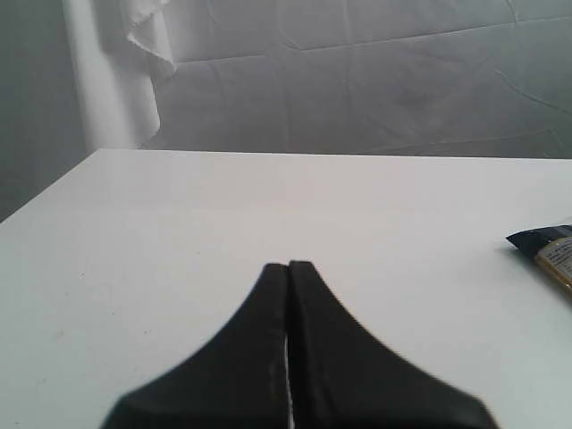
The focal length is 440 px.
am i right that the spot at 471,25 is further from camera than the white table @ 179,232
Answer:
yes
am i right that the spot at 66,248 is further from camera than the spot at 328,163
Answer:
no
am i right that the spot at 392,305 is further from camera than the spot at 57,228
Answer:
no
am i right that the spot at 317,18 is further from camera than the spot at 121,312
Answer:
yes
